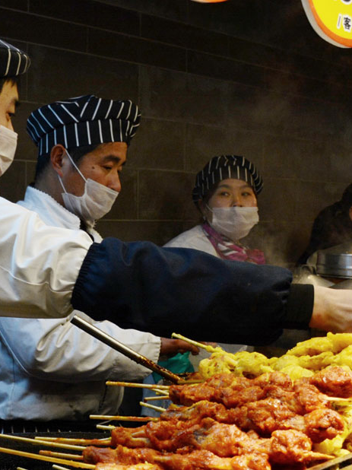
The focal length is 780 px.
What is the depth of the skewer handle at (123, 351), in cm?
252.7
